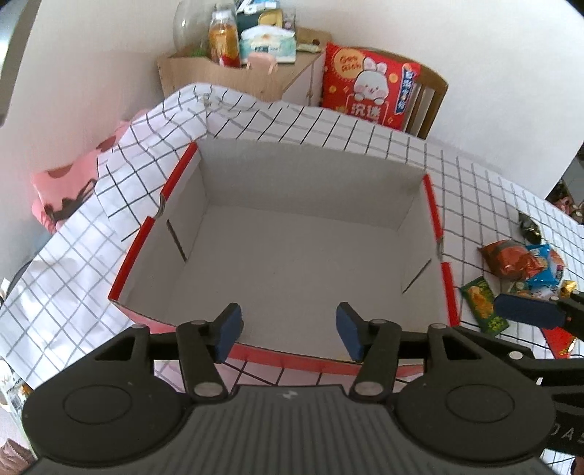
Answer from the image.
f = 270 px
Looking through the camera, the surface at [279, 89] is about 0.532 meters away.
The scene depth at the surface at [146, 241] is 0.219 meters.
The surface at [261, 368] has a depth from the camera of 0.256 meters.
